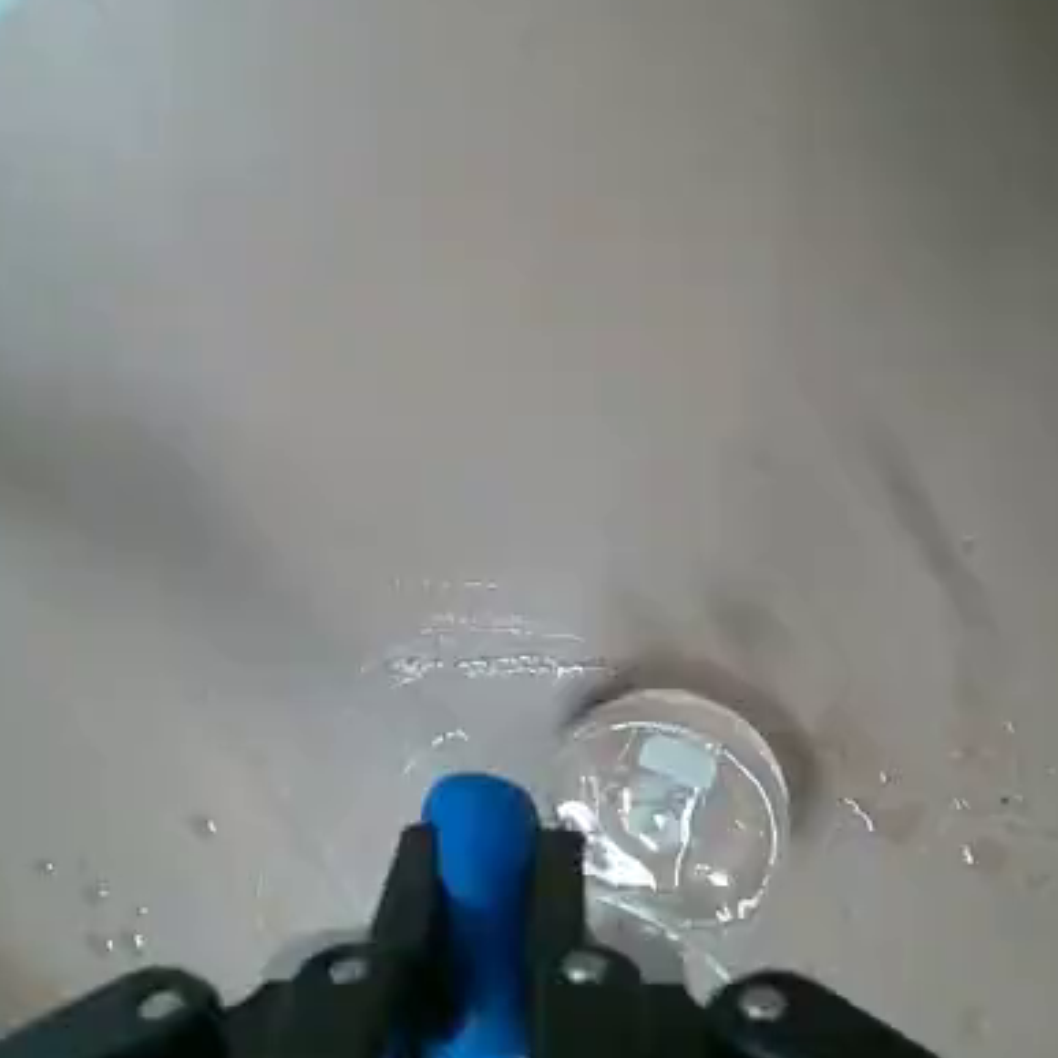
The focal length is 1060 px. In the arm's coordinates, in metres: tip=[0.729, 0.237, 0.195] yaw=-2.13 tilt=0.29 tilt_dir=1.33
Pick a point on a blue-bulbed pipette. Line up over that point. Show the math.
Blue-bulbed pipette: at (477, 900)
Spot straight below the gripper: (693, 561)
Gap right in the image ≈ 0.004 m
Gap up in the image ≈ 0.008 m (measured parallel to the ground, though from here the point appears below the landing spot)
Image right, in the arm's axes = (cos(yaw), sin(yaw)) = (cos(-2.13), sin(-2.13)) = (-0.531, -0.848)
Image up, in the arm's axes = (-sin(yaw), cos(yaw)) = (0.848, -0.531)
Move = gap right × image right + gap up × image up = 0.004 × (-0.531, -0.848) + 0.008 × (0.848, -0.531) = (0.005, -0.008) m
New position = tip + move = (0.729, 0.237) + (0.005, -0.008) = (0.734, 0.229) m
Length of the move = √(0.005² + (-0.008)²) = 0.009 m
Lined up before the move (within 0.02 m)? 0.009 < 0.02, so yes
